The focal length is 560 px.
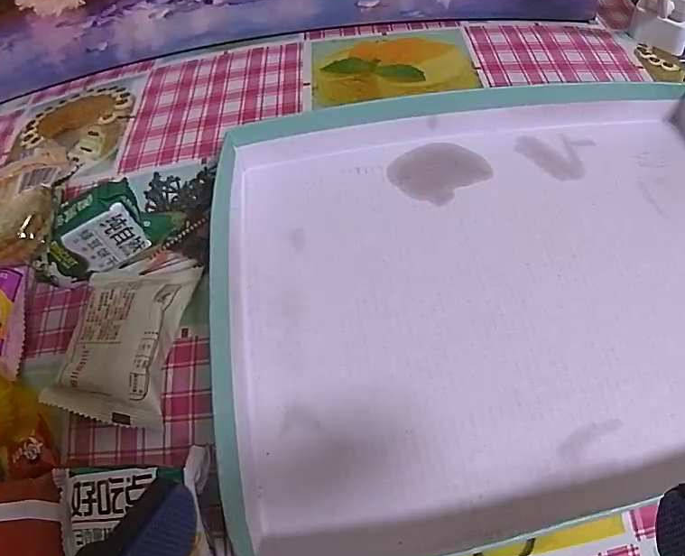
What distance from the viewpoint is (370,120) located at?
303mm

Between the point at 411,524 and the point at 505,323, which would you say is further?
the point at 505,323

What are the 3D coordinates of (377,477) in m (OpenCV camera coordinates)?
(0.013, 0.078, 0.208)

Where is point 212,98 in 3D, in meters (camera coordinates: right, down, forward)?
(-0.093, -0.125, 0.368)

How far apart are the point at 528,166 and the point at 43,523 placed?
0.300 m

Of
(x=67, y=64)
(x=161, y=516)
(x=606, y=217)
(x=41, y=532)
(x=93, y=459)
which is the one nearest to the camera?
(x=161, y=516)

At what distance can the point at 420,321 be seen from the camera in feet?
0.809

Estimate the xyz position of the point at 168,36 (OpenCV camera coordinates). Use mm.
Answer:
(-145, -194, 403)

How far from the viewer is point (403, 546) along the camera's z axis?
191 millimetres

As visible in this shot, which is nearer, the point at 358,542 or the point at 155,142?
the point at 358,542

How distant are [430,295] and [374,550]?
117mm

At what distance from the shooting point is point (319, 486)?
20.9cm

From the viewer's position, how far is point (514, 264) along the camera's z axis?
0.258 metres

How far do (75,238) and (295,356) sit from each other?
130mm

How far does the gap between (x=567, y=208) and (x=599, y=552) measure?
0.576ft

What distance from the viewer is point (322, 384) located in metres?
0.234

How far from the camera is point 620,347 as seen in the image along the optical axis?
227 mm

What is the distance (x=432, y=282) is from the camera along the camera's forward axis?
0.257m

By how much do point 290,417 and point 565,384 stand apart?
11.8 centimetres

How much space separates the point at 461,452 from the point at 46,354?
216 millimetres

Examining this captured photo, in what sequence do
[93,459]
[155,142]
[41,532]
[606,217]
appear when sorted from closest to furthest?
1. [41,532]
2. [93,459]
3. [606,217]
4. [155,142]

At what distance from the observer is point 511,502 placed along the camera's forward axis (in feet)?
0.641
